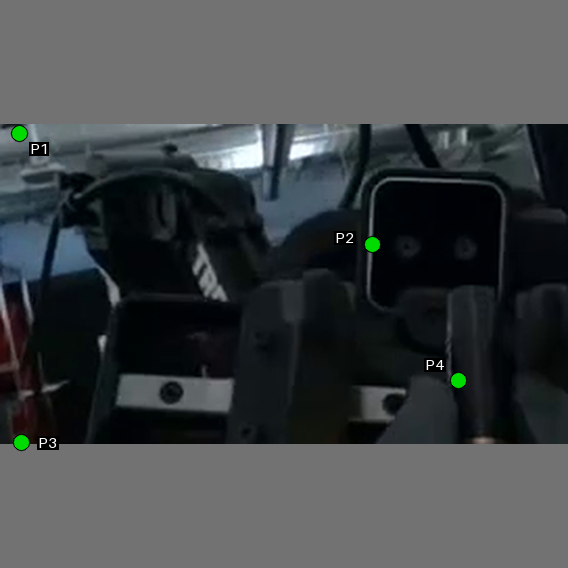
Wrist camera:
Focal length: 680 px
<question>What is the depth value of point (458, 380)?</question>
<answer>0.10 metres</answer>
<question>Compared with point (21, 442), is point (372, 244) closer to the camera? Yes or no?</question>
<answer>Yes</answer>
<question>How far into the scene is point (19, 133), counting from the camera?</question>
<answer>4.06 metres</answer>
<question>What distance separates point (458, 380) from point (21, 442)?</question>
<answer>3.17 metres</answer>
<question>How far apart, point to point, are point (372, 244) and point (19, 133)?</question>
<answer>4.19 metres</answer>
